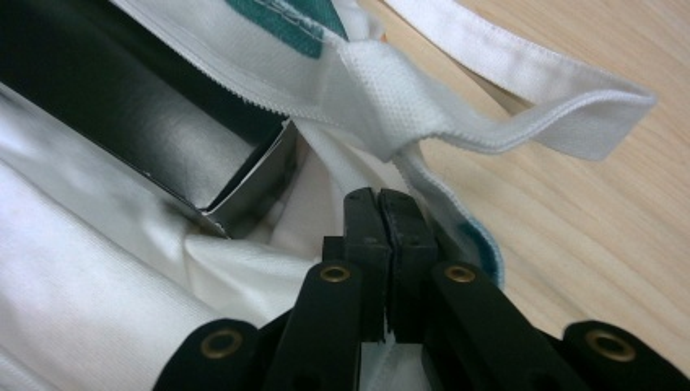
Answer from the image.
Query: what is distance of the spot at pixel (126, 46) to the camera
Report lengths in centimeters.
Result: Approximately 11.3 cm.
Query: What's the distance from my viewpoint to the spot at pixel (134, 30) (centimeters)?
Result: Approximately 11.4 cm.
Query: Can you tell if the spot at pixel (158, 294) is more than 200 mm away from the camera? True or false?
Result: False.
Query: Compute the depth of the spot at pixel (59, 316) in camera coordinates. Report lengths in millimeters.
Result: Approximately 136 mm.
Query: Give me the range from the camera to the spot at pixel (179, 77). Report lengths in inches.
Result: Approximately 4.4 in.
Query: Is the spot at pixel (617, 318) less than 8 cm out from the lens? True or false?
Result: False.
